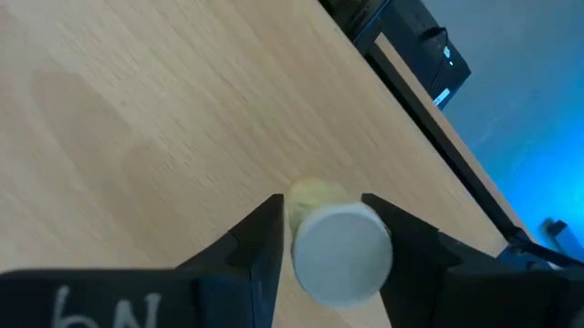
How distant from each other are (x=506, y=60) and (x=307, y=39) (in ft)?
4.64

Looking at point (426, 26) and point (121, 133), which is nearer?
point (121, 133)

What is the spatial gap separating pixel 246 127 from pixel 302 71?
33 millimetres

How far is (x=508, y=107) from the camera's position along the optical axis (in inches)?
48.22

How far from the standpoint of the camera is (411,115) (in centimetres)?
16.3

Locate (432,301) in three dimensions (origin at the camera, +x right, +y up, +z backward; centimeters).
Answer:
(3.1, -3.0, -6.5)

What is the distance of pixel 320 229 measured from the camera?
73 mm

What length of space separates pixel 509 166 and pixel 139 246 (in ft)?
5.02

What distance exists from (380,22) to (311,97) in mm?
59

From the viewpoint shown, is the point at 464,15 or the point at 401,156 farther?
the point at 464,15

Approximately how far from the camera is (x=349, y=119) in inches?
5.27

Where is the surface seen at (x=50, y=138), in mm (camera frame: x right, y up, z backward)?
(-93, 9, -114)

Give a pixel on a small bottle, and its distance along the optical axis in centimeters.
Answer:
[337, 245], 7.4 centimeters

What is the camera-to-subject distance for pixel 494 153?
1.25 meters

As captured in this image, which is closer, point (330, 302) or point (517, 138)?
point (330, 302)

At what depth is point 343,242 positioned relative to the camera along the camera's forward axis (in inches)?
2.91

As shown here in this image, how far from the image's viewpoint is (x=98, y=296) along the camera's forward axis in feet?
0.12

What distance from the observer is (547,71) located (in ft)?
4.04
